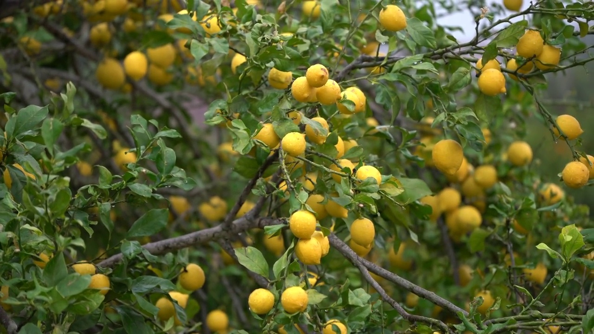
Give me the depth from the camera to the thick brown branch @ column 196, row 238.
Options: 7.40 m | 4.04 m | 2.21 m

2.21 m

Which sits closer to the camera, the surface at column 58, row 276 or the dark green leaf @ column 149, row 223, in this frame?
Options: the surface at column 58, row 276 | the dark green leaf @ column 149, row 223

the surface at column 58, row 276

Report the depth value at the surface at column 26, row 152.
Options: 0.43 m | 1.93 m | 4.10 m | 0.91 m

1.93 m

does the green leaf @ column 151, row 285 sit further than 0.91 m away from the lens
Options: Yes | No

Yes

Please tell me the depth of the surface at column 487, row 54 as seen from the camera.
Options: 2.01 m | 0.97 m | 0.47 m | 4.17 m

2.01 m

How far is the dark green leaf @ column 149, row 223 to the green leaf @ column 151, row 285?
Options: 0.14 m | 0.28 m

0.14 m

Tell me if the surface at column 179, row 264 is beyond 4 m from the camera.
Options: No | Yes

No

